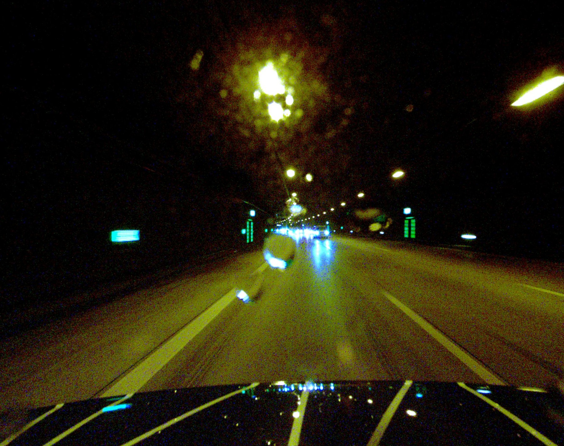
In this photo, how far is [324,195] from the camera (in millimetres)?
31225

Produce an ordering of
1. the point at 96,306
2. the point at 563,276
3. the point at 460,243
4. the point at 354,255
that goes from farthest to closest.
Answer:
the point at 460,243 → the point at 354,255 → the point at 563,276 → the point at 96,306

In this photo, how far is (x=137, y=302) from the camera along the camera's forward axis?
24.9 feet

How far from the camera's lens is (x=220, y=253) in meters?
20.0

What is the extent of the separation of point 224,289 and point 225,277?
2245 mm

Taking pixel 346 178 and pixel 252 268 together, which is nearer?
pixel 252 268

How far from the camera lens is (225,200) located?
19.9m

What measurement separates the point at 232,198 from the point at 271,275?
533 inches

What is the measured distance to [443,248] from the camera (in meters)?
19.2

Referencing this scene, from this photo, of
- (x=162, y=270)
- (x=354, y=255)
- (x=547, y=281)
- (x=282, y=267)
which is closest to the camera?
(x=547, y=281)

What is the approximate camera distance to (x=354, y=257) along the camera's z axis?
51.2 ft

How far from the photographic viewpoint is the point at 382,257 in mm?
15129

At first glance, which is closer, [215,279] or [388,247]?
[215,279]

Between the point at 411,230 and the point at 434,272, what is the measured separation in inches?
788

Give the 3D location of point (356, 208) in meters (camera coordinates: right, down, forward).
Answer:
(12.89, -2.52, 50.24)

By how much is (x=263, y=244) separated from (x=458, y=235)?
19.2 meters

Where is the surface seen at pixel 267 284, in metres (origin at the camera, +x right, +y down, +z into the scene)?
(-0.41, 1.88, 9.23)

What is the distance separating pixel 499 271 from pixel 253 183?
17.4 meters

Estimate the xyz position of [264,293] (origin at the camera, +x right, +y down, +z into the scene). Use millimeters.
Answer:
(-424, 1853, 7812)

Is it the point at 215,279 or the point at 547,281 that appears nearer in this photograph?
the point at 547,281

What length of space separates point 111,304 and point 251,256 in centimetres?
1171

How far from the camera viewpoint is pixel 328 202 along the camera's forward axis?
1565 inches

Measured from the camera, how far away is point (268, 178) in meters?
20.5
